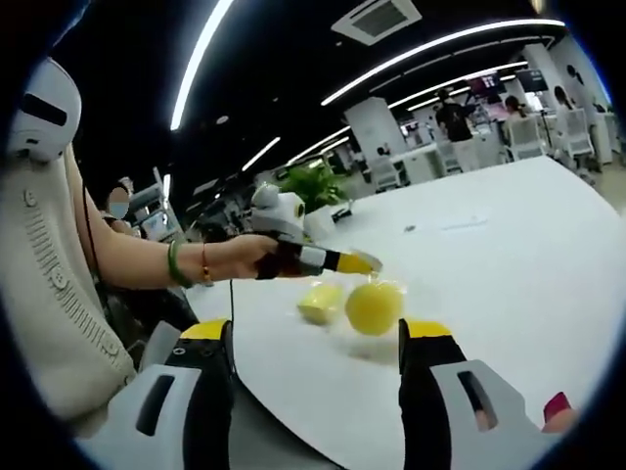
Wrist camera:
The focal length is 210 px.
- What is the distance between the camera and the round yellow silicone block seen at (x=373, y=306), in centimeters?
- The round yellow silicone block seen at (x=373, y=306) sits about 25.8 cm away.
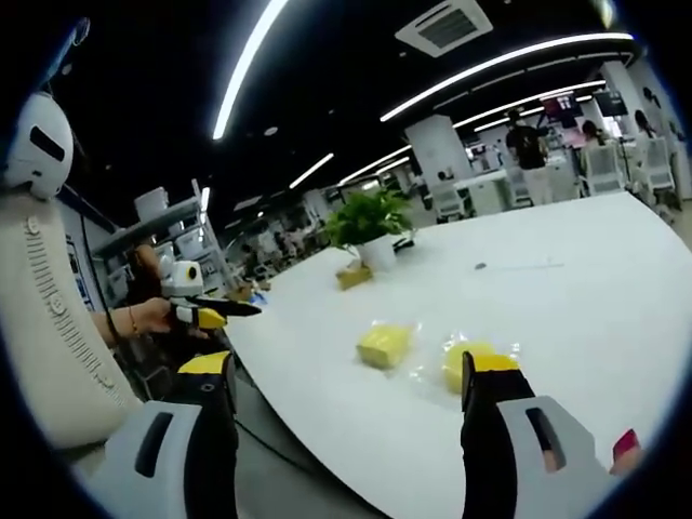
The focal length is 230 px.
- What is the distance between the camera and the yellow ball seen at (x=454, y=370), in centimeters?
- The yellow ball seen at (x=454, y=370) sits about 25.6 cm away.
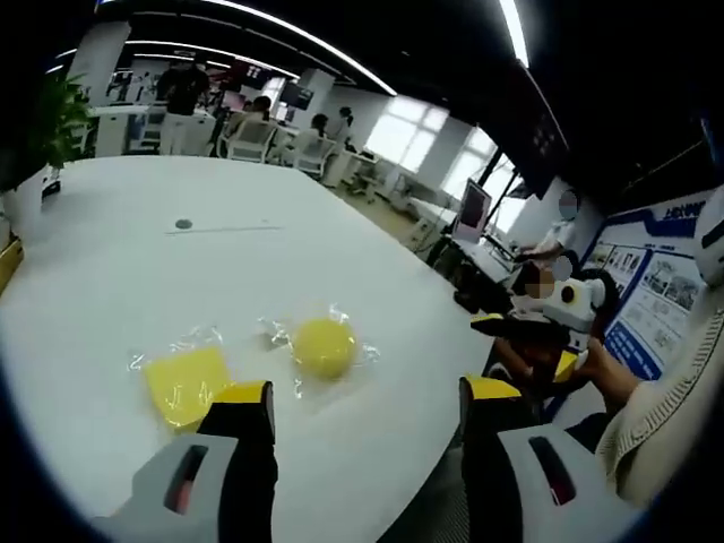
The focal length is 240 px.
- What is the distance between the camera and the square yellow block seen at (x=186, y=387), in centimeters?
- The square yellow block seen at (x=186, y=387) sits about 15.4 cm away.
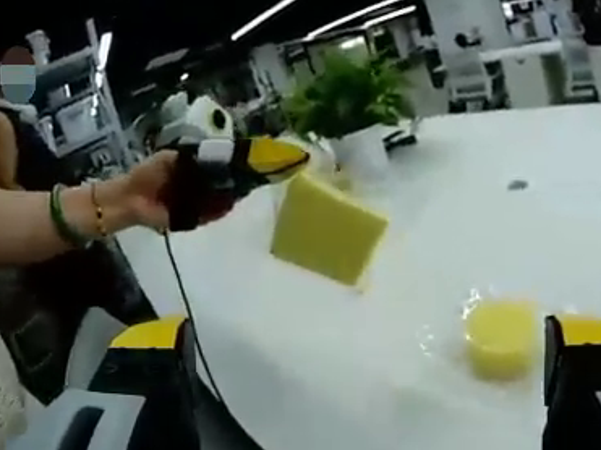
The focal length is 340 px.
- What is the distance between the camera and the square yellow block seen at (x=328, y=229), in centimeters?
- The square yellow block seen at (x=328, y=229) sits about 26.3 cm away.
